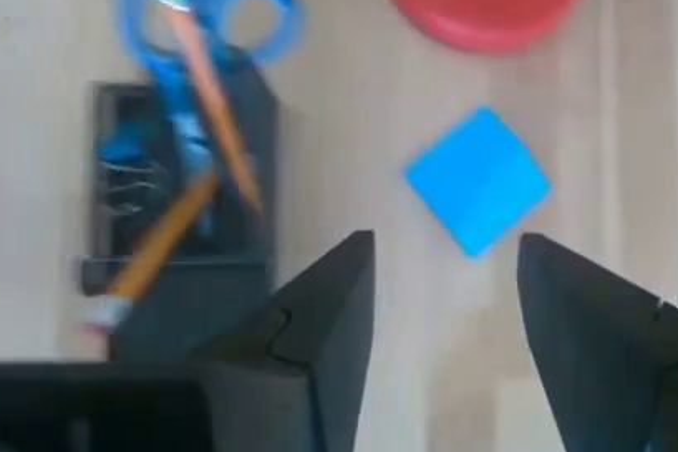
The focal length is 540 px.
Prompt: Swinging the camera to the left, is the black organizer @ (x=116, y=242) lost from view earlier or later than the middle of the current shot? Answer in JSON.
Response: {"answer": "later"}

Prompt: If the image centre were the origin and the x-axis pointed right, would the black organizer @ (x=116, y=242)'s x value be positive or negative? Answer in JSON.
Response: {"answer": "negative"}

